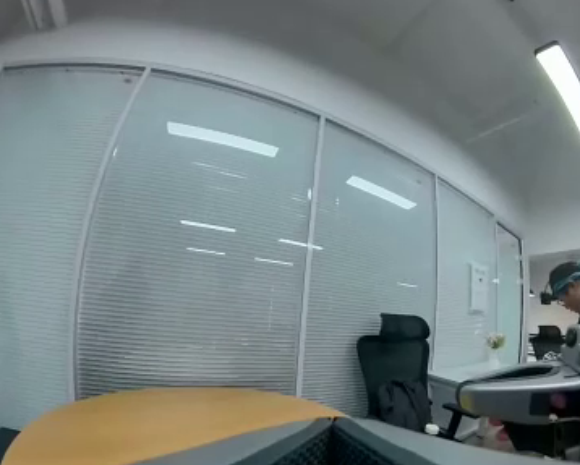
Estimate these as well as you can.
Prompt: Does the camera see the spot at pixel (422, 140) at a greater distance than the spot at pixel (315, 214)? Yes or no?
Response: Yes

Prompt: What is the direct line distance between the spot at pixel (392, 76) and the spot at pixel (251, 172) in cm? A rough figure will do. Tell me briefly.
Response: approx 172 cm

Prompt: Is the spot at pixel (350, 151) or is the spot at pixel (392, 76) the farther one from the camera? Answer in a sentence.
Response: The spot at pixel (392, 76) is the more distant one.

